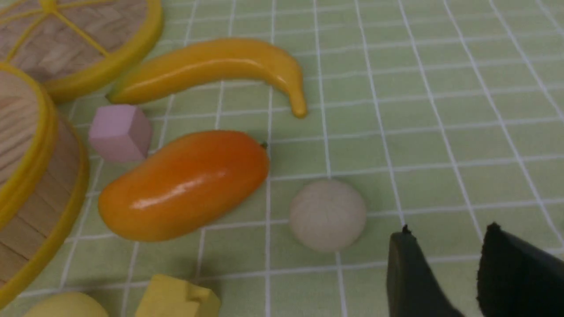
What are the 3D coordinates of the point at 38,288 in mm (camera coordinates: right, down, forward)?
(-177, 86, 281)

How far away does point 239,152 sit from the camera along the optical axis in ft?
0.902

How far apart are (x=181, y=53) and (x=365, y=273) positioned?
26.5cm

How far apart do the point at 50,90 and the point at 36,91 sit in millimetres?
89

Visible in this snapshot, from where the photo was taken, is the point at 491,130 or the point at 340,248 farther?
the point at 491,130

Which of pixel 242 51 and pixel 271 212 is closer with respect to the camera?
pixel 271 212

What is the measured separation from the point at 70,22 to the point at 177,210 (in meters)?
0.317

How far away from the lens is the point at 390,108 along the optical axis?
0.347 meters

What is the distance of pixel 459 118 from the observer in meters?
0.331

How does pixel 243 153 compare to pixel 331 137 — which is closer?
pixel 243 153

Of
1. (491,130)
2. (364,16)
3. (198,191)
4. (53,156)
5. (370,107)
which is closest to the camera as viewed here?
(198,191)

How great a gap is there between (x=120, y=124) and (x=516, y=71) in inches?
13.54

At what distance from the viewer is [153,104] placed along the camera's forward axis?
1.260 ft

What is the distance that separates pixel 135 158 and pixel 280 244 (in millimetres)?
151

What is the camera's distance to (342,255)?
26.8 cm

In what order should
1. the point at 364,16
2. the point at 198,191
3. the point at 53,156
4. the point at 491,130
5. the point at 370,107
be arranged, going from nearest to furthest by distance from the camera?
1. the point at 198,191
2. the point at 53,156
3. the point at 491,130
4. the point at 370,107
5. the point at 364,16

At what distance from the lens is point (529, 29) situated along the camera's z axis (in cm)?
39.4

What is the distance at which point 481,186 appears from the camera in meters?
0.288

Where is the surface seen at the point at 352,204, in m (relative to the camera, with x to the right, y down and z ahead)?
(0.040, 0.025, 0.258)

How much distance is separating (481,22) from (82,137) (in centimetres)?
40.5

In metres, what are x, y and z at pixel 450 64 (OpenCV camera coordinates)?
(0.149, -0.094, 0.374)

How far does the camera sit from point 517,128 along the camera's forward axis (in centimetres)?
31.8

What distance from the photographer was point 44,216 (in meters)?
0.278
